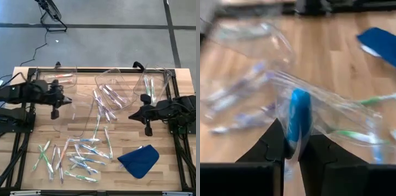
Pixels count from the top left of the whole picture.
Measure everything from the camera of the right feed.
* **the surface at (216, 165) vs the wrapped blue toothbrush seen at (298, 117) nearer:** surface at (216, 165)
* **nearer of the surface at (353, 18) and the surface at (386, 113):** surface at (386, 113)
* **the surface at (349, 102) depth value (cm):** 41.7
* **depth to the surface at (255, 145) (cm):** 7.0
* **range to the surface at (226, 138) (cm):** 36.0
